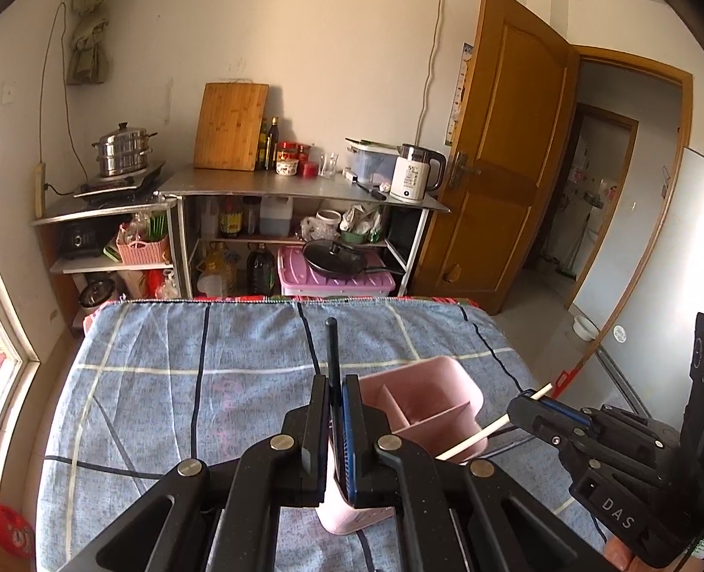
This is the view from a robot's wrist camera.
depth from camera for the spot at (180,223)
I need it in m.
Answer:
1.004 m
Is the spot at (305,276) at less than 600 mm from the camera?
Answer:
no
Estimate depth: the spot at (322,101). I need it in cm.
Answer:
128.5 cm
